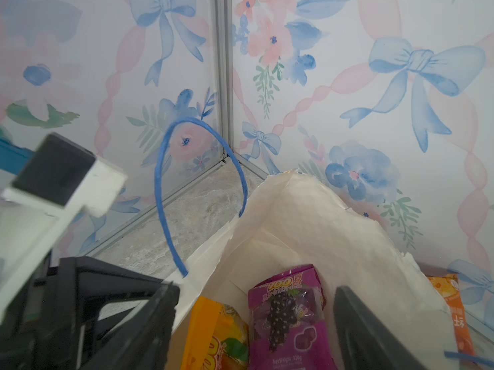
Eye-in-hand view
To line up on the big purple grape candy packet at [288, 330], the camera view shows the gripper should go down.
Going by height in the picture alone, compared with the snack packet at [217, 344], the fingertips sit higher.
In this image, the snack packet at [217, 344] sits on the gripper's left.
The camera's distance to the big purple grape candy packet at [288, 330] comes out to 328 millimeters.
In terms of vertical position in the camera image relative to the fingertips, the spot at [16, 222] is further up.
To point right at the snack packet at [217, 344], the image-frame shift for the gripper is down.
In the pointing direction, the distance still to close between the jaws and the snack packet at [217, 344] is 111 millimeters.
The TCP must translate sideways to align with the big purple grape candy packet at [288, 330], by 43 millimeters to the right.
